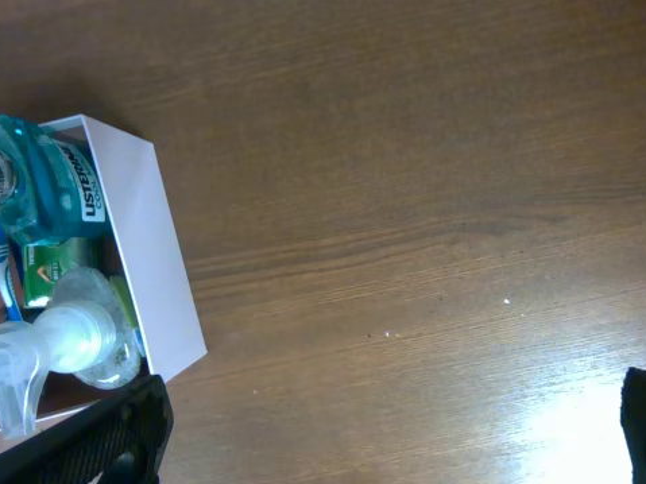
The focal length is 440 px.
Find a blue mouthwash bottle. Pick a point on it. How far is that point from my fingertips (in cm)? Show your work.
Where the fingertips would meet: pixel (378, 400), depth ≈ 9.5 cm
Blue mouthwash bottle: pixel (24, 174), depth ≈ 24.5 cm
Forward = object depth - fingertip depth = 24.5 - 9.5 = 15.0 cm
Right of the fingertips ≈ -20.1 cm
Down from the fingertips ≈ -7.2 cm
Distance = √(forward² + right² + down²) = √(15.0² + (-20.1)² + (-7.2)²) = 26.1 cm
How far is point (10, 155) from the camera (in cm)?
24.3
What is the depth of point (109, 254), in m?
0.374
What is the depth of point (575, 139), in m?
0.385
